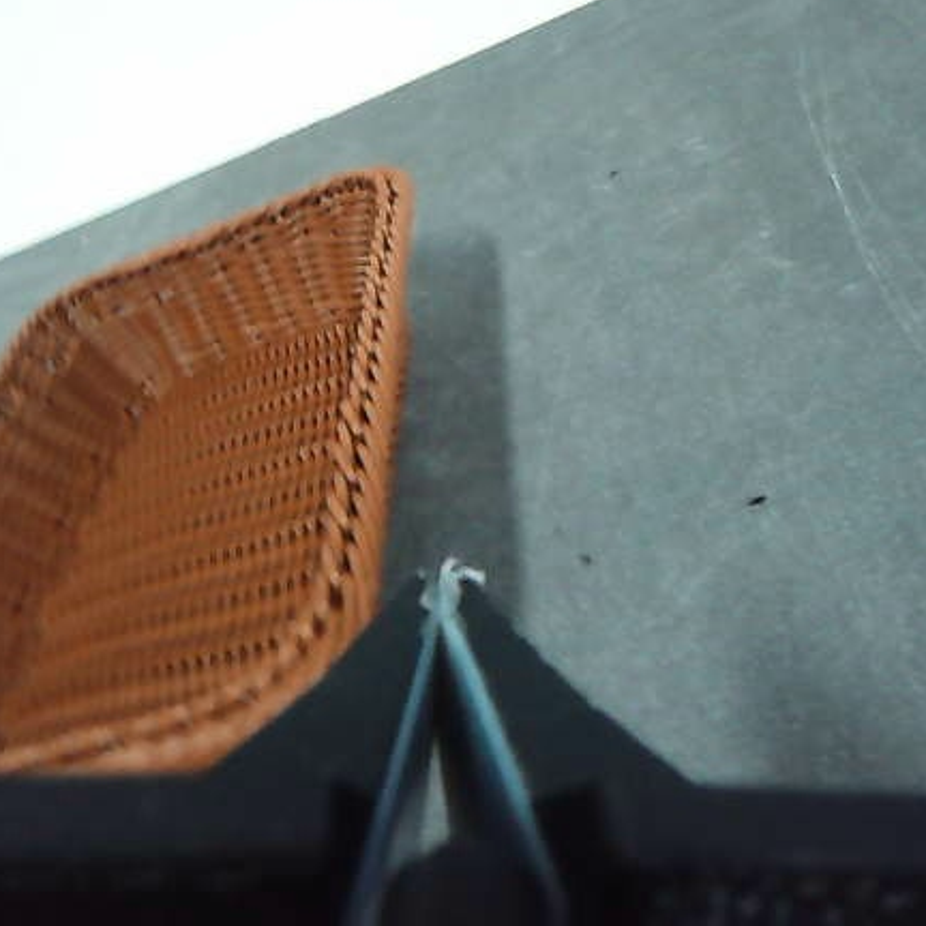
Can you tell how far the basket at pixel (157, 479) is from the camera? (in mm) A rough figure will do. Approximately 403 mm.
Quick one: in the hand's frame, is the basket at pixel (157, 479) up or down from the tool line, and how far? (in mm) Down: 101 mm.
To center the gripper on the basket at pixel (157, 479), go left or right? Left.
